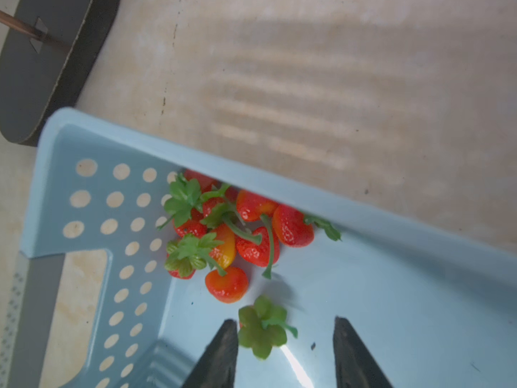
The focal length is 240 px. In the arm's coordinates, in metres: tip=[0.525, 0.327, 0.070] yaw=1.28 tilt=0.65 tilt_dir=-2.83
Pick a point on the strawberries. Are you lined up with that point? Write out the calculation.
Strawberries: pixel (292, 227)
Spot straight below the gripper: (319, 283)
Gap right in the picture: about -0.010 m
Gap up in the picture: about 0.030 m
Picture right, in the arm's axes = (cos(yaw), sin(yaw)) = (cos(1.28), sin(1.28)) = (0.287, 0.958)
Picture up, in the arm's axes = (-sin(yaw), cos(yaw)) = (-0.958, 0.287)
Move = gap right * picture right + gap up * picture up = -0.010 * (0.287, 0.958) + 0.030 * (-0.958, 0.287) = (-0.032, -0.001) m
New position = tip + move = (0.525, 0.327) + (-0.032, -0.001) = (0.493, 0.326) m
Distance to move = sqrt((-0.032)^2 + (-0.001)^2) = 0.032 m
Lined up (within 0.02 m)? 0.032 >= 0.02, so no
